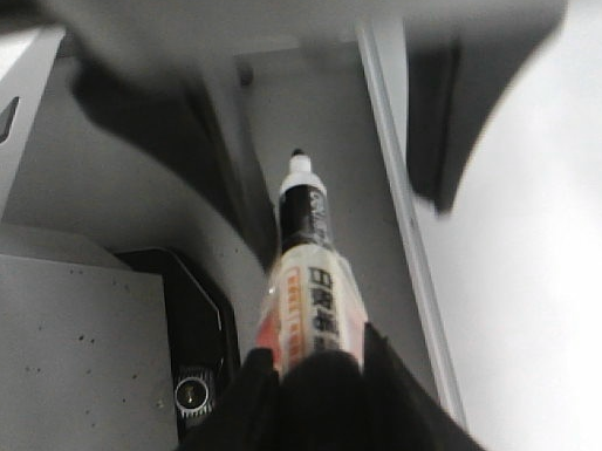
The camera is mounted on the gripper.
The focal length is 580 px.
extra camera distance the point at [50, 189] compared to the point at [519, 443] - 31.3 inches
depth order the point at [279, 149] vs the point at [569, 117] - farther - the point at [279, 149]
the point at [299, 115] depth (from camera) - 48.5 inches
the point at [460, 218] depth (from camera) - 15.6 inches
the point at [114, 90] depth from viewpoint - 4.7 inches
